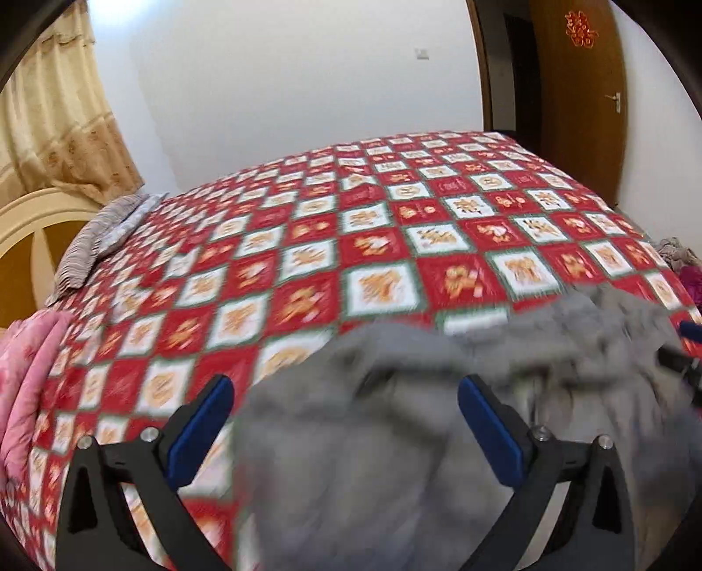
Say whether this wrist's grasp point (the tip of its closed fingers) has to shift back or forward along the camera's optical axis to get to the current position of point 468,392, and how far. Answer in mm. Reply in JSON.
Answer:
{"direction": "back", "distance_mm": 34}

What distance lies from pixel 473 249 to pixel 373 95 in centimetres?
171.0

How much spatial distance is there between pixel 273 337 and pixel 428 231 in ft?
0.900

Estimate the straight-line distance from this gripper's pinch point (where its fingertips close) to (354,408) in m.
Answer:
0.068

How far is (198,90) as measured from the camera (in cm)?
127.3

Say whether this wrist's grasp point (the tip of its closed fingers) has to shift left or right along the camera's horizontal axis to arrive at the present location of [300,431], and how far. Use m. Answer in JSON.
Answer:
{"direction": "left", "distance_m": 0.030}

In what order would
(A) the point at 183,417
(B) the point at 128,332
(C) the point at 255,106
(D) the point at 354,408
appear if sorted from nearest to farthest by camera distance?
(A) the point at 183,417, (D) the point at 354,408, (B) the point at 128,332, (C) the point at 255,106

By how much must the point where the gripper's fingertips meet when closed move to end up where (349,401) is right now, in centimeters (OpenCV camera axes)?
(0.5, 3.9, 5.6)

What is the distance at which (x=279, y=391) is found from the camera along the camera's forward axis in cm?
20.6

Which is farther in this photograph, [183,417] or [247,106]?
[247,106]

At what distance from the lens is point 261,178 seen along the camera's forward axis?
807 mm

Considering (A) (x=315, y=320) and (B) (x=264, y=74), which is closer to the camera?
(A) (x=315, y=320)

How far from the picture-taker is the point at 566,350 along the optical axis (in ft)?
0.560

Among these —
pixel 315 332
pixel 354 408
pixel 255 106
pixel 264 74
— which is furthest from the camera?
pixel 255 106

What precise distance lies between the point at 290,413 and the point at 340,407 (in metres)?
0.039

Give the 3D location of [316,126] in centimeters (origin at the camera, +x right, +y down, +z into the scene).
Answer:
(-18.2, -120.1, 158.0)

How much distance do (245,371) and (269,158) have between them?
1874 millimetres

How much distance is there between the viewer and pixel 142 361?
315 mm

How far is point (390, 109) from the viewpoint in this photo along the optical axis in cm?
149.8

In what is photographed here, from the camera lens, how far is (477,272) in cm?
30.7

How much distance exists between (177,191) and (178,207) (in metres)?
1.259

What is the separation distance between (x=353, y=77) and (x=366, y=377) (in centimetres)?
191.6

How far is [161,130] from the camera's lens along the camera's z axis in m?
1.420

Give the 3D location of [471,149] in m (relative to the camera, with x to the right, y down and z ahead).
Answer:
(0.391, -0.458, 0.659)

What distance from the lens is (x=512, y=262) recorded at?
308 millimetres

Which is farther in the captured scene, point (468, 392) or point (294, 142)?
point (294, 142)

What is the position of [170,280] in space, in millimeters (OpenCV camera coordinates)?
(-344, -39, 457)
